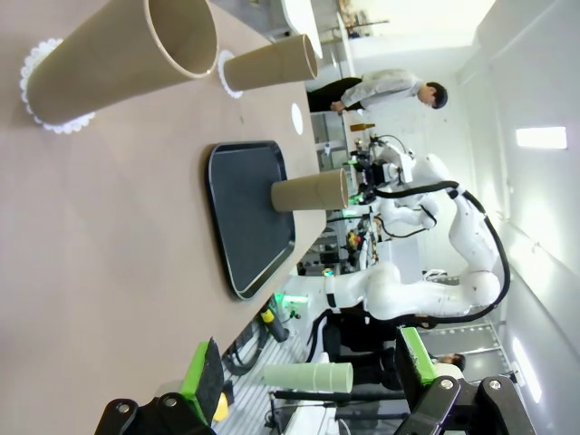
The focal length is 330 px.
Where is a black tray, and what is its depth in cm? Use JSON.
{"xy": [255, 235], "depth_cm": 61.7}
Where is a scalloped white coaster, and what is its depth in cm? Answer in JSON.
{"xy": [37, 54], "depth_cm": 20.9}
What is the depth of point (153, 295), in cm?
35.1
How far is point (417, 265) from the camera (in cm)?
246.7
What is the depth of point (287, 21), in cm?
109.7
